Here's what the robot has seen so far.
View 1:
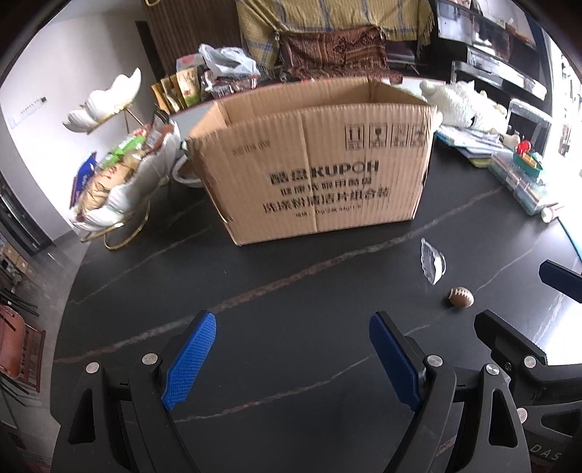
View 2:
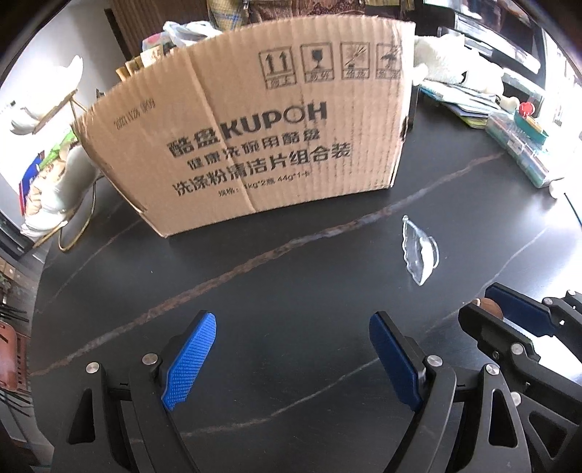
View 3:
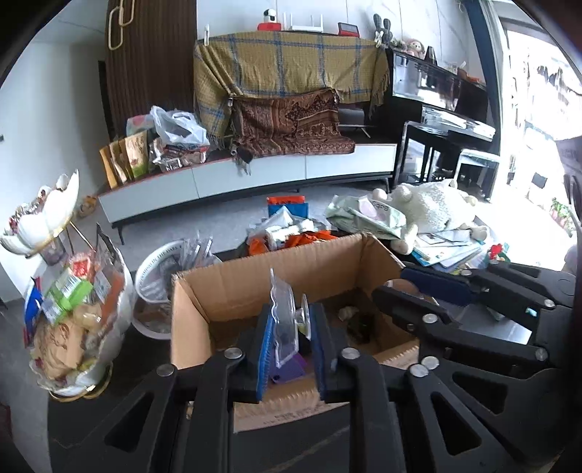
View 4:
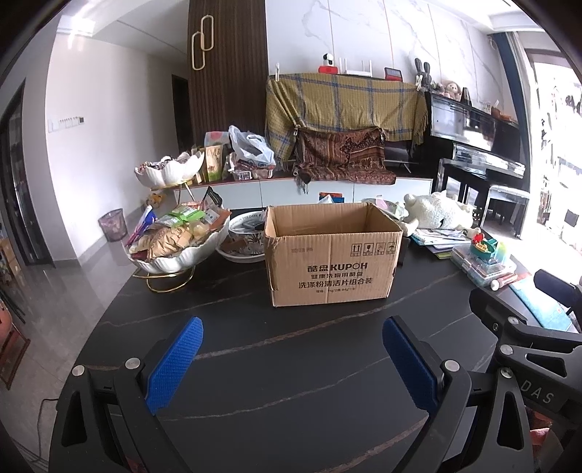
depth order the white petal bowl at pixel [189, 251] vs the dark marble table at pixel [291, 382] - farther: white petal bowl
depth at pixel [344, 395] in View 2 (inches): 4.9
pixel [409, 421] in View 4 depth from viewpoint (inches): 8.3
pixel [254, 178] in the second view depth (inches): 6.3
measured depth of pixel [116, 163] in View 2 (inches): 4.5
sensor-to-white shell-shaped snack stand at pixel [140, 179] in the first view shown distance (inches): 10.6
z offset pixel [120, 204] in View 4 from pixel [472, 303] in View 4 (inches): 74.5
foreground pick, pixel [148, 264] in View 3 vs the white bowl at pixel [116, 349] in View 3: white bowl at pixel [116, 349] in View 3
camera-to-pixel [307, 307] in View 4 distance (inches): 16.7
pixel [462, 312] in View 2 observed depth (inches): 4.0
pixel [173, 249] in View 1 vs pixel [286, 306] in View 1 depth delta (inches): 3.1
